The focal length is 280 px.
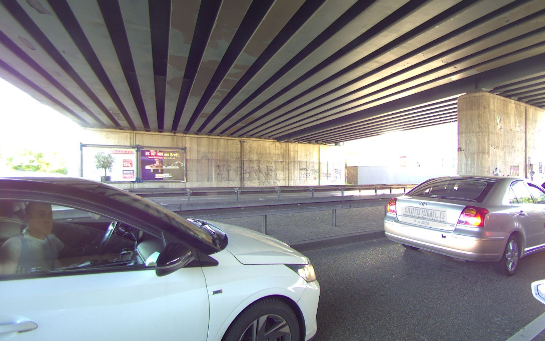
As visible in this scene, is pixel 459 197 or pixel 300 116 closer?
pixel 459 197

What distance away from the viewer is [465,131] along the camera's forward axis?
1233 centimetres

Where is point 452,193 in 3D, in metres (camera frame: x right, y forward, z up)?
(2.73, 4.30, -0.30)

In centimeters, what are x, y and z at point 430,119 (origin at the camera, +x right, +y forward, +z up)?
(1197, 2151, 390)

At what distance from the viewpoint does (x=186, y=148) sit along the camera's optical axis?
24943 mm

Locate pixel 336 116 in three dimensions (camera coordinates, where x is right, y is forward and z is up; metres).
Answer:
(5.04, 22.77, 4.36)

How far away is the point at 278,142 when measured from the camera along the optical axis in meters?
29.8

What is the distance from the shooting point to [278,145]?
29857mm

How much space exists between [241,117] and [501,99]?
15.5 m

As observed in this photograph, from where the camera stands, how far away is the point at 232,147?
2711 cm

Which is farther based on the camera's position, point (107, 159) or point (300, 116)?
point (107, 159)

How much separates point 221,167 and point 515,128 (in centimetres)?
2126

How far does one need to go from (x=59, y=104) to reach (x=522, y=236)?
21.6 metres

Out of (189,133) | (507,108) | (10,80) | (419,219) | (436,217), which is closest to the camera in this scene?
(436,217)

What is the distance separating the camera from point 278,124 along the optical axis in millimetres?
22827

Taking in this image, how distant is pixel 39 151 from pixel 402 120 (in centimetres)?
5037

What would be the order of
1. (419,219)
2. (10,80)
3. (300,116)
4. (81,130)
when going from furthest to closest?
(81,130), (300,116), (10,80), (419,219)

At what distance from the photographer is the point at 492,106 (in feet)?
40.8

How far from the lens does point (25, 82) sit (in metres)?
12.8

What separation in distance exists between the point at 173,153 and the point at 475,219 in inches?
927

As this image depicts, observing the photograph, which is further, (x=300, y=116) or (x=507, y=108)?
(x=300, y=116)

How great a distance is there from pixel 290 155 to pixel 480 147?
19.8 m

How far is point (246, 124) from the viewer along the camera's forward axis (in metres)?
22.9
